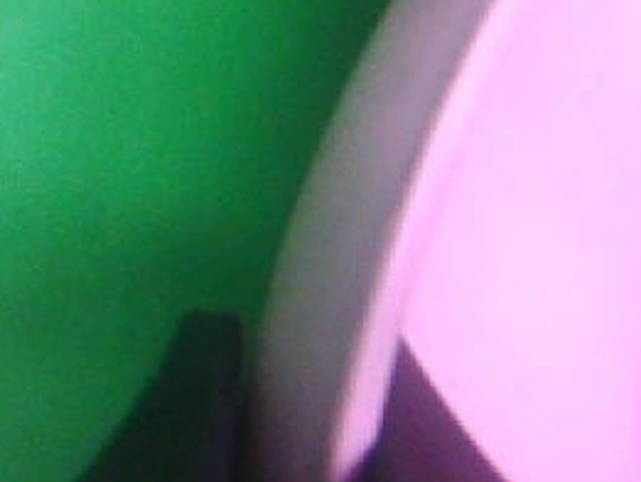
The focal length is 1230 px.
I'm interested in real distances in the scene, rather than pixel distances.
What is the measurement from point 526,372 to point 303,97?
0.07 metres

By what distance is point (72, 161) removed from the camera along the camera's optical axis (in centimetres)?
18.0

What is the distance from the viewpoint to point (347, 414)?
0.10 metres

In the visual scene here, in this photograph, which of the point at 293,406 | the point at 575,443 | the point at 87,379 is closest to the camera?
the point at 293,406

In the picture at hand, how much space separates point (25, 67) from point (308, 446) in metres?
0.09

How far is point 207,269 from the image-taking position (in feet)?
0.66

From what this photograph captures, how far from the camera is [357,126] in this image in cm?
10.4

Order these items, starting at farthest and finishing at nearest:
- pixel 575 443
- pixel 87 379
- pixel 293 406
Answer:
pixel 87 379
pixel 575 443
pixel 293 406

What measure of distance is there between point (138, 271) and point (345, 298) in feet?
0.33

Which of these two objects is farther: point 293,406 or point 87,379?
point 87,379

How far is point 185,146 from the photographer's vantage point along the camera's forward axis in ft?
0.63

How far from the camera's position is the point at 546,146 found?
14.2cm

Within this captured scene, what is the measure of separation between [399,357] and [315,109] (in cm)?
10.2

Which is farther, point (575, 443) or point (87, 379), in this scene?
point (87, 379)

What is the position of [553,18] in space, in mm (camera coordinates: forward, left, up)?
(135, -26, 25)

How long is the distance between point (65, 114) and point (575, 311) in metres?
0.08

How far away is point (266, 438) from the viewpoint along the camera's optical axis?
0.335ft

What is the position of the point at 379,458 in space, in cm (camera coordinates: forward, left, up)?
(9.4, -0.4, -1.6)

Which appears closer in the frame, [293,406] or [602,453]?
[293,406]

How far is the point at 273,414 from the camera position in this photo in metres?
0.10

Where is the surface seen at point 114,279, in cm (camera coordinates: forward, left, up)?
(19.0, 3.2, -0.6)

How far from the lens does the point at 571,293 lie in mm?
153
